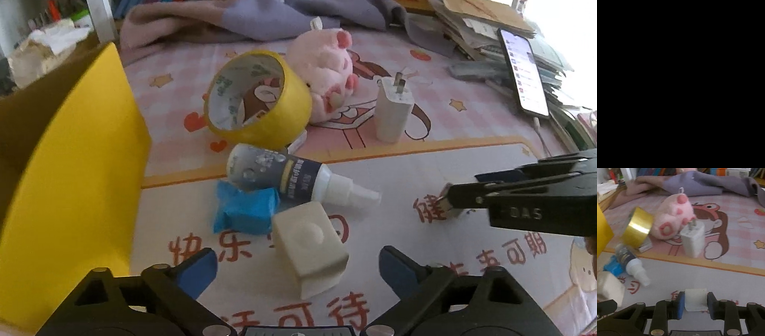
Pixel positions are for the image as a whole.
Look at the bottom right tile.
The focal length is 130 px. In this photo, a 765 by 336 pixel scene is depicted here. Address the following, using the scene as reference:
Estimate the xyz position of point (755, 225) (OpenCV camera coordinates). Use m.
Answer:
(0.170, -0.066, 0.261)

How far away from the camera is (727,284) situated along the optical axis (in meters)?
0.181

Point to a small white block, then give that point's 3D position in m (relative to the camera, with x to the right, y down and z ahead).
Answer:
(695, 299), at (0.015, 0.049, 0.126)

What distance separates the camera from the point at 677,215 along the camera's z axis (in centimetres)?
24.6

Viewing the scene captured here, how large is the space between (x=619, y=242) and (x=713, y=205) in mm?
273

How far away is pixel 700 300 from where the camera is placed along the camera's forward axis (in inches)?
4.90

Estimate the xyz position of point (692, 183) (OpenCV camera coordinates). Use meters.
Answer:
(0.032, -0.227, 0.378)

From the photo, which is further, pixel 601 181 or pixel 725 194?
pixel 601 181

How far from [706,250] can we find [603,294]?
0.190 metres

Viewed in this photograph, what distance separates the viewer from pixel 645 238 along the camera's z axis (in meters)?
0.237

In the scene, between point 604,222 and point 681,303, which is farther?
point 604,222

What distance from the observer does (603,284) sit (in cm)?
16.0

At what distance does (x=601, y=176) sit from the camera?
724 millimetres

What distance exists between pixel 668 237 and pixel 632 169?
0.537 m

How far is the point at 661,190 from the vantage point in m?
0.448

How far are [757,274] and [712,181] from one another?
33.4cm

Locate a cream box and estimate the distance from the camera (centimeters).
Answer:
(608,288), 16.6 centimeters

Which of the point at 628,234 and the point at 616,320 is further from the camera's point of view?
the point at 628,234

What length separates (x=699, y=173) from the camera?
0.377m
